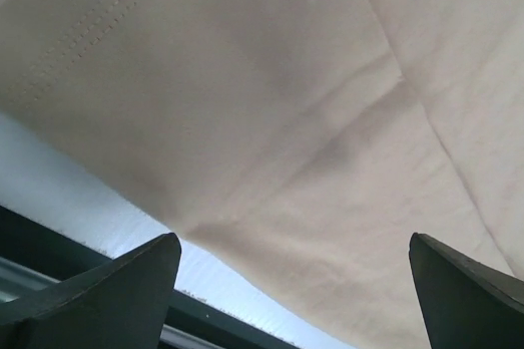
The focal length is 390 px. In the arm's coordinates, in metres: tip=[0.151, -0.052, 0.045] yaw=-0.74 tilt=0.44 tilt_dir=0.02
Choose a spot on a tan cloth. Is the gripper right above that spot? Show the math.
Tan cloth: pixel (309, 106)
Where the gripper would land: (264, 195)
Error right in the image ≈ 0.021 m
Error up in the image ≈ 0.039 m
Image right, in the arm's axes = (cos(yaw), sin(yaw)) = (cos(-0.74), sin(-0.74)) = (0.738, -0.674)
Image up, in the arm's axes = (-sin(yaw), cos(yaw)) = (0.674, 0.738)
Move = error right × image right + error up × image up = 0.021 × (0.738, -0.674) + 0.039 × (0.674, 0.738) = (0.042, 0.015) m
New position = tip + move = (0.151, -0.052) + (0.042, 0.015) = (0.193, -0.037) m
Length of the move = √(0.042² + 0.015²) = 0.045 m
Lined up (within 0.02 m)? 0.045 ≥ 0.02, so no
